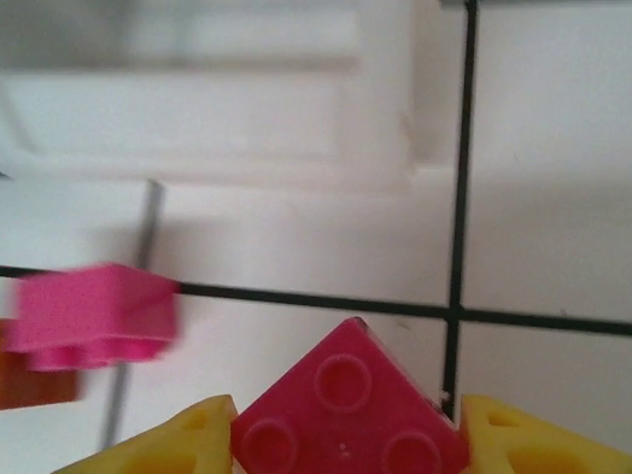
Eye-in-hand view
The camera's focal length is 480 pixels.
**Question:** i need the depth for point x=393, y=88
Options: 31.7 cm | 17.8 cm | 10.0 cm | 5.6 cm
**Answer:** 10.0 cm

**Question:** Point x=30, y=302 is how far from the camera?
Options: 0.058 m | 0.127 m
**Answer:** 0.127 m

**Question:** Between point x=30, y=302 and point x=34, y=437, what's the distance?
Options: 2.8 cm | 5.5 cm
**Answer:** 5.5 cm

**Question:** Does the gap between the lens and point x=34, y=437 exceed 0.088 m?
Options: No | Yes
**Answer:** Yes

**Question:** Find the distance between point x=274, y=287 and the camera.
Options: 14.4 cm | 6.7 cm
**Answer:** 14.4 cm

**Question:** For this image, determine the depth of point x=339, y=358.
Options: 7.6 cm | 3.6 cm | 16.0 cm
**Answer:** 7.6 cm

